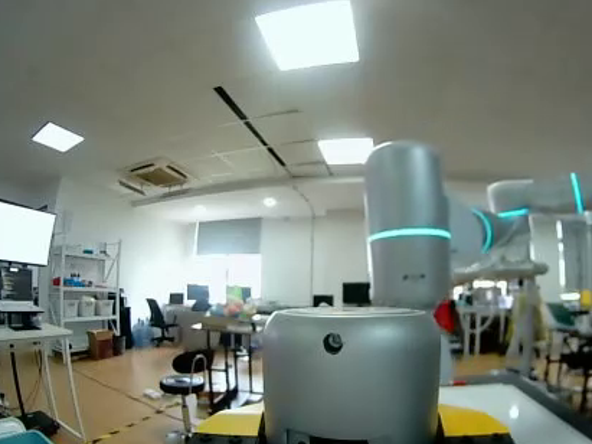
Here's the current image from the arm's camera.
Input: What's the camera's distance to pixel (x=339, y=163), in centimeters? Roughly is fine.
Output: It's roughly 380 centimeters from the lens.
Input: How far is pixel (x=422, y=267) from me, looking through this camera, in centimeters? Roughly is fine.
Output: It's roughly 30 centimeters from the lens.
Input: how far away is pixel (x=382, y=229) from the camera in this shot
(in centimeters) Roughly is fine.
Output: 32 centimeters, roughly.
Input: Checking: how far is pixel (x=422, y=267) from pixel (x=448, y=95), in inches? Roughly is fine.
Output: Approximately 99 inches.
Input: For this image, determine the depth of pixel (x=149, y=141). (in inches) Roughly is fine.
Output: Looks like 125 inches.
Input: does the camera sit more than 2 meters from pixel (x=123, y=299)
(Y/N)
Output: Y
